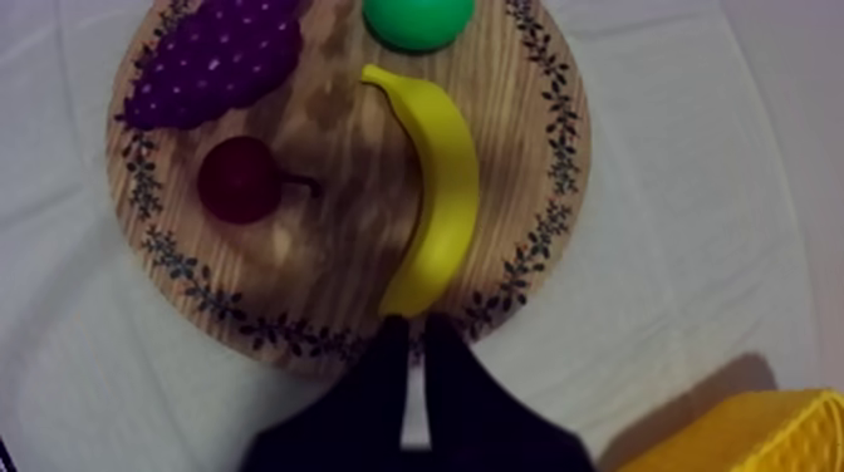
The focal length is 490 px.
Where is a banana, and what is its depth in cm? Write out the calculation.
Location: (426, 111)
Edges: (417, 79), (433, 301)
Size in the image = sqrt((433 - 417)^2 + (301 - 79)^2) = 223 px
True size: about 12.4 cm
Depth = focal length * true size / size in the image = 490 * 12.4 / 223 = 27.2 cm
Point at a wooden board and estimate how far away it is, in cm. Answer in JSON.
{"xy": [274, 283], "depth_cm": 26.3}
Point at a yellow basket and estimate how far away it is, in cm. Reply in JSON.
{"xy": [771, 432], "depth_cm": 23.5}
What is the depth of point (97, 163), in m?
0.243
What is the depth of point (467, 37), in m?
0.298
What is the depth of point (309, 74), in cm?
27.8
